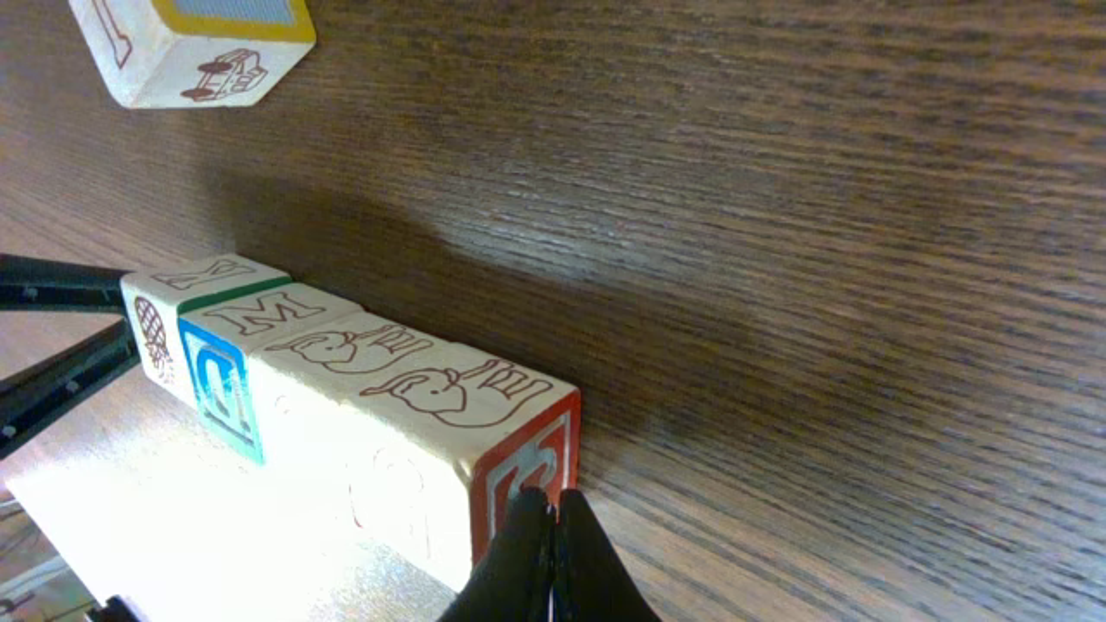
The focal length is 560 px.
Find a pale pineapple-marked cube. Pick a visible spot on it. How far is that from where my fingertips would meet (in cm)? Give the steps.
Where the fingertips would meet: at (546, 515), depth: about 9.5 cm
Pale pineapple-marked cube: at (166, 292), depth: about 13.3 cm
Forward = object depth - fingertip depth = 13.3 - 9.5 = 3.8 cm
Right of the fingertips: about -9.1 cm
Down from the fingertips: about -3.9 cm
Total distance = sqrt(forward^2 + right^2 + down^2) = sqrt(3.8^2 + (-9.1)^2 + (-3.9)^2) = 10.6 cm
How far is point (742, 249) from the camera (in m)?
0.080
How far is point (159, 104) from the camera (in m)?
0.116
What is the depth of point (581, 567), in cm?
6.5
